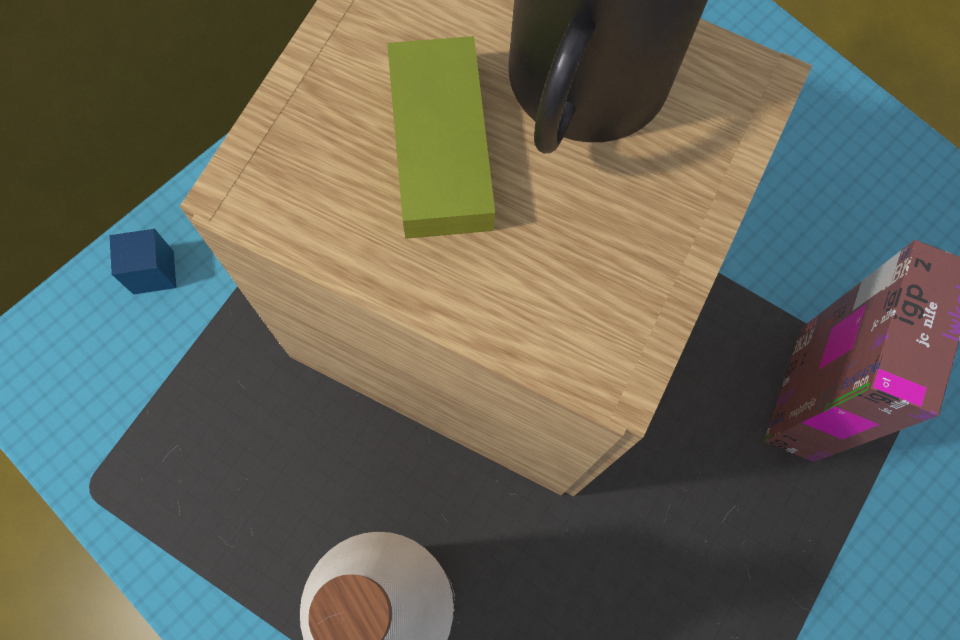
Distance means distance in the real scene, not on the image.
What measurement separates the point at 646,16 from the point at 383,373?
0.915 feet

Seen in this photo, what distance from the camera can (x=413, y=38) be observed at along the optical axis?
455 mm

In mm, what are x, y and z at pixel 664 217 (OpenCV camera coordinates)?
(89, -50, 429)

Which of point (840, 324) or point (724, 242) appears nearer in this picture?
point (724, 242)

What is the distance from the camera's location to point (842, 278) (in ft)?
2.29

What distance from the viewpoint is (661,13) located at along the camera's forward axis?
1.131 feet

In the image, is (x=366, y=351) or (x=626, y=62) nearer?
(x=626, y=62)

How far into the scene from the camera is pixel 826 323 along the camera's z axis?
62.1cm

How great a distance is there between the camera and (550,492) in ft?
2.11

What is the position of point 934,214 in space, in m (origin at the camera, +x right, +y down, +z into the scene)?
(0.367, -0.085, 0.716)

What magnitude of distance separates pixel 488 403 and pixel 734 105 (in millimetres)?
199

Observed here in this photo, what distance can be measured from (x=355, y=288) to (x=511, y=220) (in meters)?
0.08

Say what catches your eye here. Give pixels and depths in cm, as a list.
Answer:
- box (873, 357): 50.1 cm
- mug (608, 68): 37.8 cm

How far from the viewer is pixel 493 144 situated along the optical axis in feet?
1.44

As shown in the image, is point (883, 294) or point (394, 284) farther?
point (883, 294)

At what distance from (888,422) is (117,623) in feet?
4.20

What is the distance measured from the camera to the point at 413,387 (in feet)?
1.76

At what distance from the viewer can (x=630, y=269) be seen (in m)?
0.42
